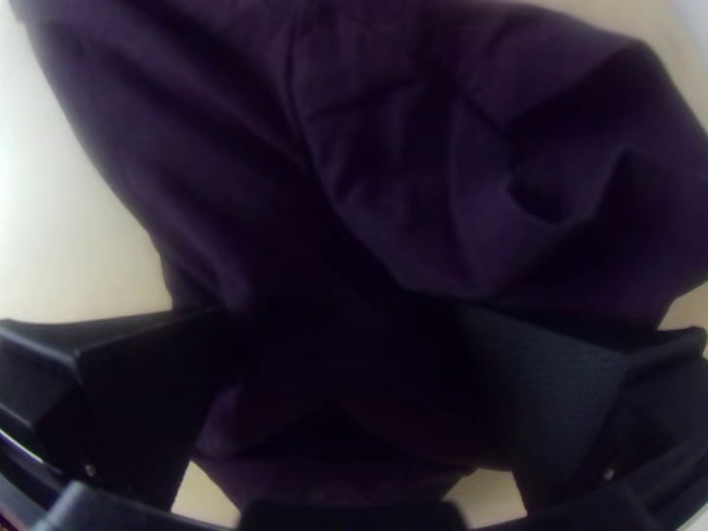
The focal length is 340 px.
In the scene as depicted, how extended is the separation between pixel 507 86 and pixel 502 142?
0.021 metres

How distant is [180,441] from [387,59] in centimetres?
12.8

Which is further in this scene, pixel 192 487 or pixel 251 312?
pixel 192 487

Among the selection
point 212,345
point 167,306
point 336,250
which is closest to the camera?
point 212,345

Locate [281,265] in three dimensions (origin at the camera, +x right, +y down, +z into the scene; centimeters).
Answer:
(-2.3, 0.0, 10.5)

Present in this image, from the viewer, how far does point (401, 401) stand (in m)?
0.106

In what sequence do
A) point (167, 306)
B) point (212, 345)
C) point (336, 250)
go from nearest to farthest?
1. point (212, 345)
2. point (336, 250)
3. point (167, 306)

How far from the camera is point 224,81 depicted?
100 mm

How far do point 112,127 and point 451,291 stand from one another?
0.144m

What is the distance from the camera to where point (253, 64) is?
99 mm

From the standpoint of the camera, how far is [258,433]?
10.5 centimetres

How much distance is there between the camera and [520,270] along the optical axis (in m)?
0.100

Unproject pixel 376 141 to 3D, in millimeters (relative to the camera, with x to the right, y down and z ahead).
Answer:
(7, -39, 100)

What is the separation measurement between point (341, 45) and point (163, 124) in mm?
70

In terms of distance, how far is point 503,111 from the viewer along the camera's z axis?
97mm

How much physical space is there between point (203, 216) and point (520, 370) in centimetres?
10.3

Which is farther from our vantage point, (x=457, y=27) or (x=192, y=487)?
(x=192, y=487)

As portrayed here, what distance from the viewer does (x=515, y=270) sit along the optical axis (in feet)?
0.330

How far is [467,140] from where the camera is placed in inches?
3.96

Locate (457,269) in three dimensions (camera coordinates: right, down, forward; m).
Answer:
(0.033, 0.002, 0.104)

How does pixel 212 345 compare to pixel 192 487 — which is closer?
pixel 212 345

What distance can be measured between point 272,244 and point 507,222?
7.4 cm

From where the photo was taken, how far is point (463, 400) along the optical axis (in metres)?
0.105
